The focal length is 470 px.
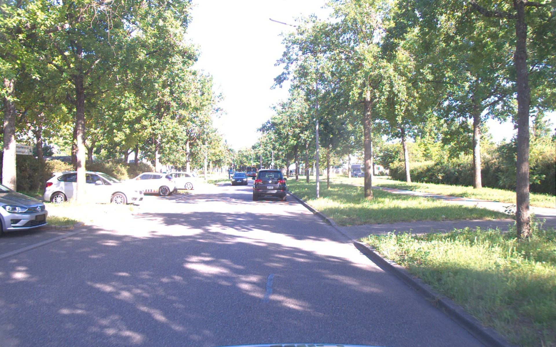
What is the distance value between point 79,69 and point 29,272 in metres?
13.8

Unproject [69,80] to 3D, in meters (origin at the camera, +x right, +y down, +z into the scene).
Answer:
(-8.67, -3.49, 18.98)

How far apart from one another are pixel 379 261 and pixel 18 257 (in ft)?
22.3

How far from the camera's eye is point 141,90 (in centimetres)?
2319

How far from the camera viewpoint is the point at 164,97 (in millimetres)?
31528

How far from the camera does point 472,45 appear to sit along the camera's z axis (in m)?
8.13

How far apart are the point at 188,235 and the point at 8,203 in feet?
14.3

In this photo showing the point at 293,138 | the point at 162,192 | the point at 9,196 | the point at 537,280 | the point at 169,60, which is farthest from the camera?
the point at 293,138

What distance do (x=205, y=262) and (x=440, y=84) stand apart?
47.0 feet

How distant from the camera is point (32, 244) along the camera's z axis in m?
10.3

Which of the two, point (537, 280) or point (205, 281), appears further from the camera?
point (205, 281)

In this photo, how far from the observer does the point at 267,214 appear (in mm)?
16595

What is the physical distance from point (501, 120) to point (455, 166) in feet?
36.5

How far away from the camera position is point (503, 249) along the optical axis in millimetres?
7118

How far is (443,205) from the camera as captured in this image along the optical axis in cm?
1543

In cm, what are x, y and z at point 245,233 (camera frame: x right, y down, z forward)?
(-93, 147, 1156)

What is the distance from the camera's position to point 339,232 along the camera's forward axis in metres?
11.8

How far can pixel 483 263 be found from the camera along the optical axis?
6.48 m

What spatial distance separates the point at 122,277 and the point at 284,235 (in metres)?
5.00

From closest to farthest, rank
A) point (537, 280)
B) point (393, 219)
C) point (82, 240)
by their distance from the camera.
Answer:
point (537, 280), point (82, 240), point (393, 219)

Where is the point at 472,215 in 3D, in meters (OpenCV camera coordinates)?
(5.43, 1.23, 13.40)

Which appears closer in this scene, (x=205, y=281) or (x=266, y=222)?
(x=205, y=281)

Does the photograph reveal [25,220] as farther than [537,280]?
Yes
